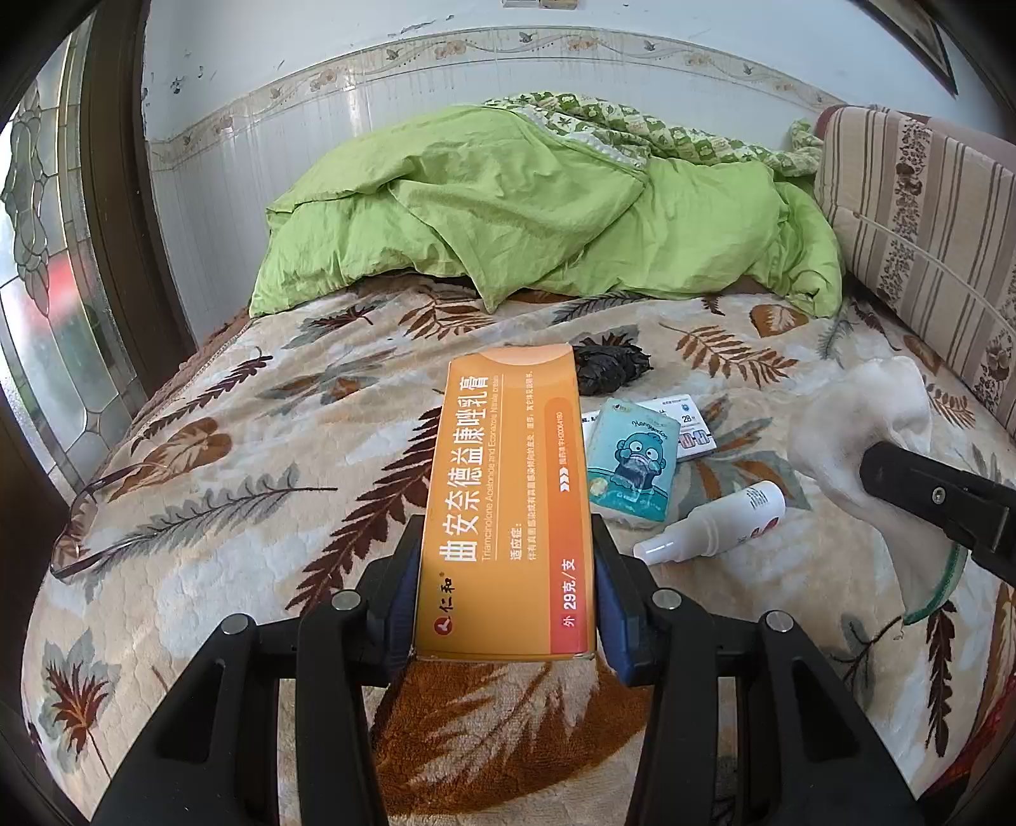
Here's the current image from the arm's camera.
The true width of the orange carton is 1.7 inches.
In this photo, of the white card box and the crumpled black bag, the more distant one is the crumpled black bag.
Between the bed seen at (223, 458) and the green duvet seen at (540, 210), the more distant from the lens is the green duvet.
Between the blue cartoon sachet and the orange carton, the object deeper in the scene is the blue cartoon sachet.
